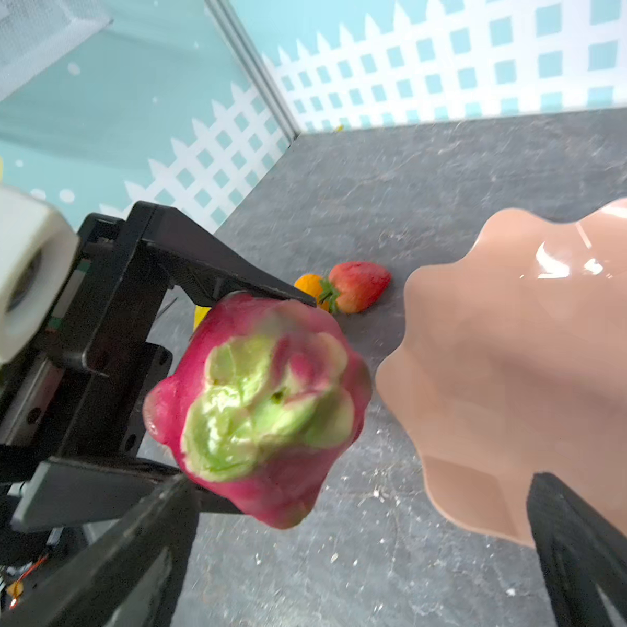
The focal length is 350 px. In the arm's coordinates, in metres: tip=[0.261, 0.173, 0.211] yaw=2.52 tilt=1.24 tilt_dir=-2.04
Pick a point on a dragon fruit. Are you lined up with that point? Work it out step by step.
Dragon fruit: pixel (254, 414)
Spot straight below the gripper: (487, 583)
Gap right in the image ≈ -0.034 m
Gap up in the image ≈ 0.026 m
Image right, in the arm's axes = (cos(yaw), sin(yaw)) = (cos(2.52), sin(2.52)) = (-0.813, 0.582)
Image up, in the arm's axes = (-sin(yaw), cos(yaw)) = (-0.582, -0.813)
Move = gap right × image right + gap up × image up = -0.034 × (-0.813, 0.582) + 0.026 × (-0.582, -0.813) = (0.013, -0.041) m
New position = tip + move = (0.261, 0.173) + (0.013, -0.041) = (0.274, 0.132) m
Length of the move = √(0.013² + (-0.041)²) = 0.043 m
Lined up (within 0.02 m)? 0.043 ≥ 0.02, so no
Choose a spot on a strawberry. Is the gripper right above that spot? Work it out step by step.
Strawberry: pixel (355, 286)
Spot straight below the gripper: (487, 583)
Gap right in the image ≈ -0.077 m
Gap up in the image ≈ 0.250 m
Image right, in the arm's axes = (cos(yaw), sin(yaw)) = (cos(2.52), sin(2.52)) = (-0.813, 0.582)
Image up, in the arm's axes = (-sin(yaw), cos(yaw)) = (-0.582, -0.813)
Move = gap right × image right + gap up × image up = -0.077 × (-0.813, 0.582) + 0.250 × (-0.582, -0.813) = (-0.083, -0.248) m
New position = tip + move = (0.261, 0.173) + (-0.083, -0.248) = (0.178, -0.075) m
Length of the move = √((-0.083)² + (-0.248)²) = 0.262 m
Lined up (within 0.02 m)? 0.262 ≥ 0.02, so no
